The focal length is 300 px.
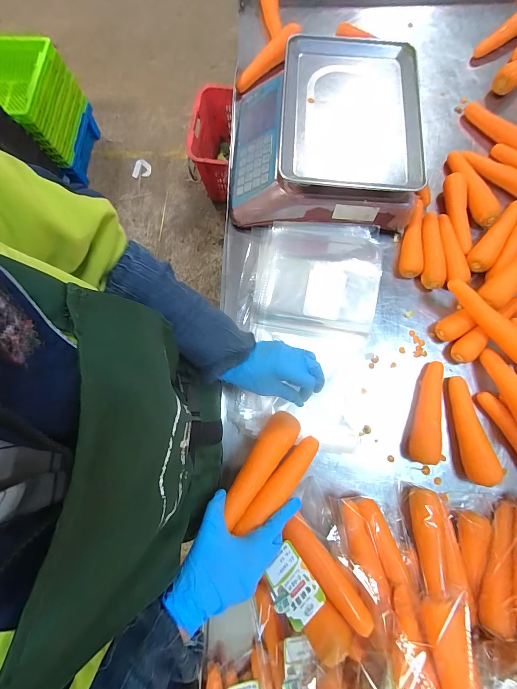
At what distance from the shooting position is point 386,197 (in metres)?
0.507

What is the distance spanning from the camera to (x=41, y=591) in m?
0.160

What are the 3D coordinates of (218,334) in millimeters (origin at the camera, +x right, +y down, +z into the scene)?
(-51, -13, 395)

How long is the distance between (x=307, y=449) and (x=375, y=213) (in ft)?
1.366

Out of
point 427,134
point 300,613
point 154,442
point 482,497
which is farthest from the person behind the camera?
point 427,134

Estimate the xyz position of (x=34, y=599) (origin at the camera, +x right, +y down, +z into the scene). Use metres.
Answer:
(-0.111, 0.127, 0.159)

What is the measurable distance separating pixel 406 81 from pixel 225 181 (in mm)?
1048

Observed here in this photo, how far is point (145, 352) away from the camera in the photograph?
8.99 inches

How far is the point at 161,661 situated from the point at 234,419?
0.283m

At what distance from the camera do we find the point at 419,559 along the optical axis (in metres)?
0.420

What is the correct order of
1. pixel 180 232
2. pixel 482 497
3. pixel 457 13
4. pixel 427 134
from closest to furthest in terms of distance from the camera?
pixel 482 497, pixel 427 134, pixel 457 13, pixel 180 232

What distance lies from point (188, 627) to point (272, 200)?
1.960ft

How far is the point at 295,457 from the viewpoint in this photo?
1.423ft

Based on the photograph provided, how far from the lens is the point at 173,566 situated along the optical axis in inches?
12.12

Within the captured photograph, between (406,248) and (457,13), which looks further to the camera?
(457,13)

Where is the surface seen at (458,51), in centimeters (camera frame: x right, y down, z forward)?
(48.8, -71.2, 70.2)

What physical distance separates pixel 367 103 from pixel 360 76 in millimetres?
67

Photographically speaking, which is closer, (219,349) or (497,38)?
(219,349)

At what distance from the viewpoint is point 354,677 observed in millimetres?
362

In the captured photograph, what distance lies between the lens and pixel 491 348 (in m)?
0.496

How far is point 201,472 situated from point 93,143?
2.184 meters

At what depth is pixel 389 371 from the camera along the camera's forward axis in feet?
1.735

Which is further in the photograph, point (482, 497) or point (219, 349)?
point (482, 497)
